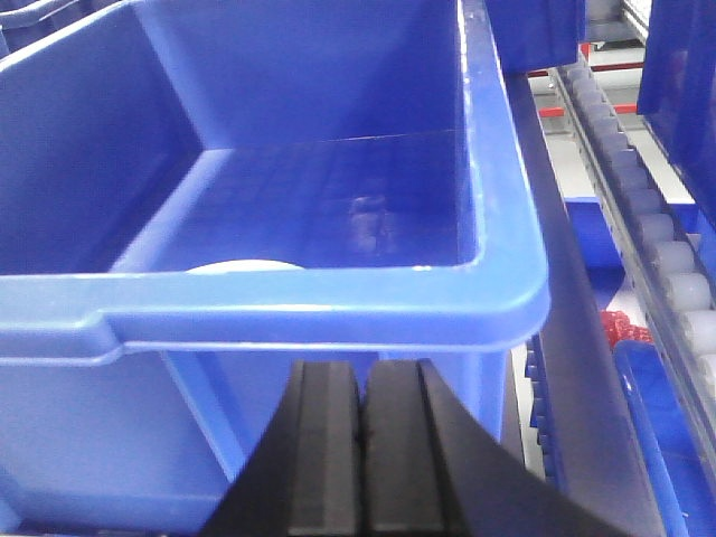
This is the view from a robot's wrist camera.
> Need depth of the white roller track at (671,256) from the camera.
39 centimetres
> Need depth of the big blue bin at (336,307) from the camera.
13 centimetres
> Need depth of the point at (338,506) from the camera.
7 centimetres
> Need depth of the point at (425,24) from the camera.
53 centimetres
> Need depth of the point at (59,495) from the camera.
26 centimetres
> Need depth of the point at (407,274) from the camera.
13 centimetres
